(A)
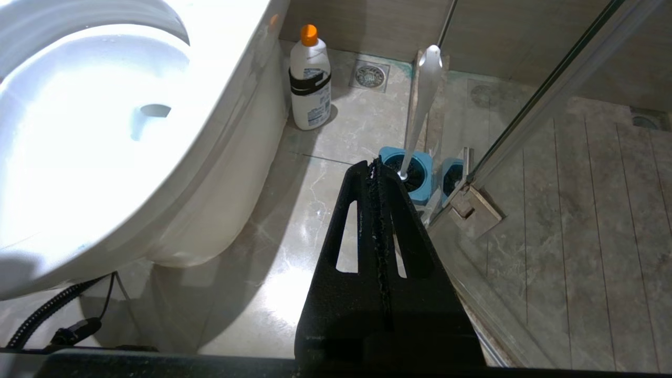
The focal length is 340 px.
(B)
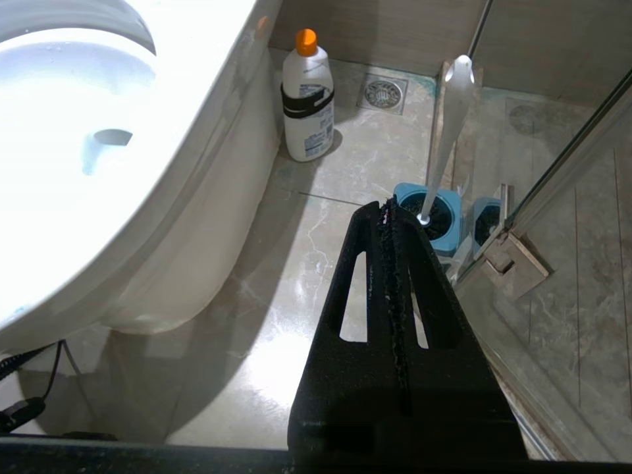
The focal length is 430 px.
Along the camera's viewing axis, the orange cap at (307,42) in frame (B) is 60.5cm out.
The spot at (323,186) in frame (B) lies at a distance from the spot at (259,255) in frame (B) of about 17.4cm.
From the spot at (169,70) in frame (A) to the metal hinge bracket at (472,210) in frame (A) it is 49.6cm.
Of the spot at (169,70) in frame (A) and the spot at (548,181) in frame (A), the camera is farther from the spot at (169,70) in frame (A).
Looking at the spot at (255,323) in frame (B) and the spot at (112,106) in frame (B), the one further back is the spot at (255,323) in frame (B).
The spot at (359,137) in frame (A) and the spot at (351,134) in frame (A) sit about 2.1cm from each other.
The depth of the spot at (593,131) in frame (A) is 25.9cm.
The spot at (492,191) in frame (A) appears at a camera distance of 38.1cm.
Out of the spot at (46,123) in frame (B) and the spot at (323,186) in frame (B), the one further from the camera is the spot at (323,186) in frame (B).
